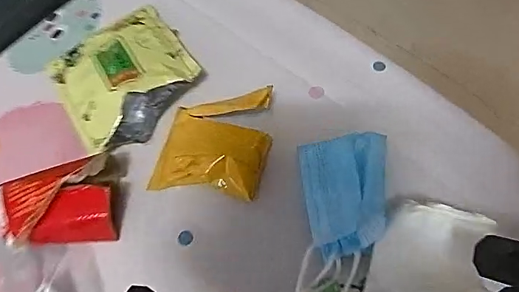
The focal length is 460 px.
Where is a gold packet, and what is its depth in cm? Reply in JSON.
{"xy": [215, 155], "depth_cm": 30.5}
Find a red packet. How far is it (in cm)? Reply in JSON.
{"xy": [64, 207], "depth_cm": 26.8}
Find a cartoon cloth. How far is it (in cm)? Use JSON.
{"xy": [249, 262], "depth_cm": 28.9}
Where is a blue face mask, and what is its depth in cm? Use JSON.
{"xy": [345, 181], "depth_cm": 29.3}
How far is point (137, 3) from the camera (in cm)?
41.8
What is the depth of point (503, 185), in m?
0.319
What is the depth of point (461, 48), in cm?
131.3
